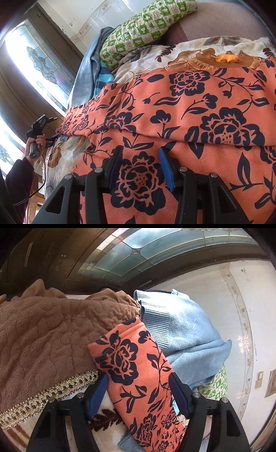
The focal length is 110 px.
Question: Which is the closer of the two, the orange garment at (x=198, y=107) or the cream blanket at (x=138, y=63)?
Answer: the orange garment

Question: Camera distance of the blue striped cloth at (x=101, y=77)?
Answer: approx. 400mm

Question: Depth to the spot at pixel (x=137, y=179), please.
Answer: approx. 98mm

